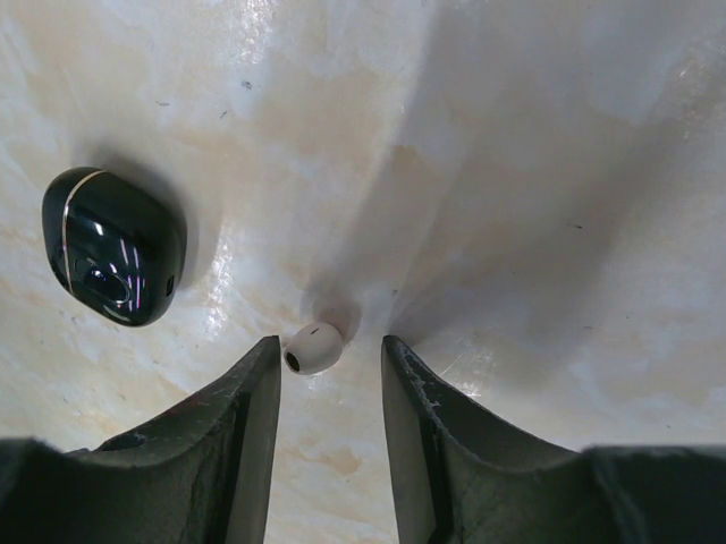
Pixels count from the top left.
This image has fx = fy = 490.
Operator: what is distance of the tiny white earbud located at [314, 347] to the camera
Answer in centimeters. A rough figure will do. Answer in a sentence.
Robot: The tiny white earbud located at [314, 347] has a depth from the camera of 15 cm.
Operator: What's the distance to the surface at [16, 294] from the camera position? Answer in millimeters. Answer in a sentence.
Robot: The surface at [16, 294] is at a depth of 228 mm.
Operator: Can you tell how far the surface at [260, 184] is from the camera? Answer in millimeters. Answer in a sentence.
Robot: The estimated depth of the surface at [260, 184] from the camera is 135 mm.
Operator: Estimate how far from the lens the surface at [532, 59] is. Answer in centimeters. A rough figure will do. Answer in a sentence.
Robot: The distance from the camera to the surface at [532, 59] is 9 cm.
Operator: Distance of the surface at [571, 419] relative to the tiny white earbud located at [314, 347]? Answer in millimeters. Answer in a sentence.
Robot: Measured point to point, the tiny white earbud located at [314, 347] and the surface at [571, 419] are 76 mm apart.
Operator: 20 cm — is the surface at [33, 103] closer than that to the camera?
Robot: Yes.
